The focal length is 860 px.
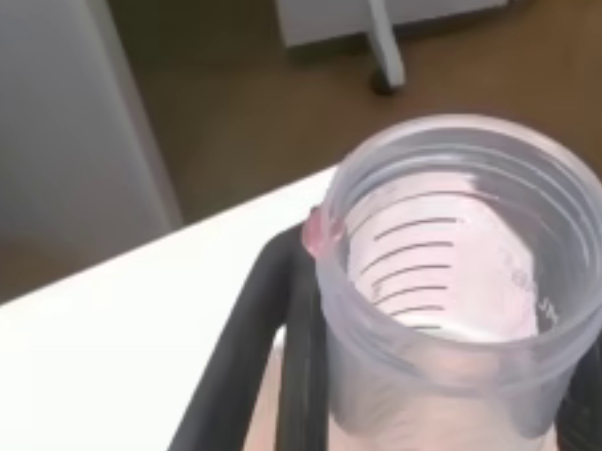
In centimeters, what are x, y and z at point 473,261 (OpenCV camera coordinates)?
(2.6, 0.5, 12.7)

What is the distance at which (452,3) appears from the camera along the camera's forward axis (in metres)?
1.47

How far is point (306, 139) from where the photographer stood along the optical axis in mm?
1383

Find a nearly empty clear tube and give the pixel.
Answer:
(468,261)

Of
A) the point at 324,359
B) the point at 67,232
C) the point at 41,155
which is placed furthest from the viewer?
the point at 67,232

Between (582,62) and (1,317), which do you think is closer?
(1,317)

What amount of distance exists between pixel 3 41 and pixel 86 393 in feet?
2.54

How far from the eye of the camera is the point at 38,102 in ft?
3.33

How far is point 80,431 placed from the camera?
25.6 centimetres

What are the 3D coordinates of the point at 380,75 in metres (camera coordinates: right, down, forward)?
(0.131, -0.240, 1.411)

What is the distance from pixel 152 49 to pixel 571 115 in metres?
0.73

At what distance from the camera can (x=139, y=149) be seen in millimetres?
1060

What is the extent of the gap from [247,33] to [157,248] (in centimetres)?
131.3

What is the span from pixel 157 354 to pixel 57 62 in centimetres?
76.4

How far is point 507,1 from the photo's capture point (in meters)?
1.54

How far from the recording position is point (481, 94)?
1402mm

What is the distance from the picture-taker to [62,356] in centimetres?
27.4

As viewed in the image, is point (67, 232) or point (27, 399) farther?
point (67, 232)
